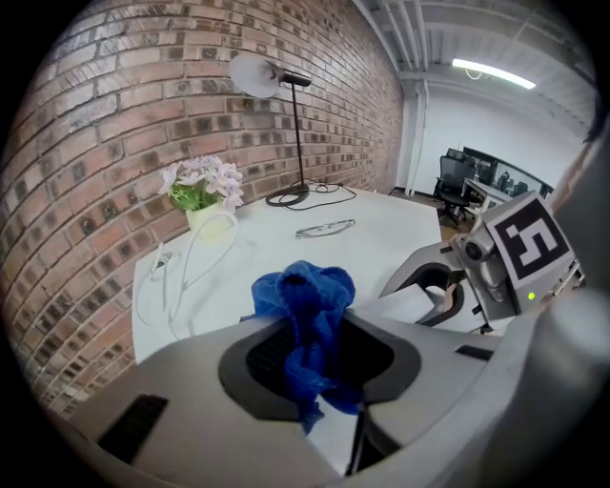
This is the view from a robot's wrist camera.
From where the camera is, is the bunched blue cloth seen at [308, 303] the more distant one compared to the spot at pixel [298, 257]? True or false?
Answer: false
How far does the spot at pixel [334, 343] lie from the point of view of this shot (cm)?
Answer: 9 cm
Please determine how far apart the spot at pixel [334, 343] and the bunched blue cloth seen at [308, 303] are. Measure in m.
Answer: 0.04 m
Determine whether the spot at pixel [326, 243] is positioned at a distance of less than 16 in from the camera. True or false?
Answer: true
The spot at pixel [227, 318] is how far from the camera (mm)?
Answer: 158 mm
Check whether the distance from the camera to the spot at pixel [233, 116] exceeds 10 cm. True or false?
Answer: true
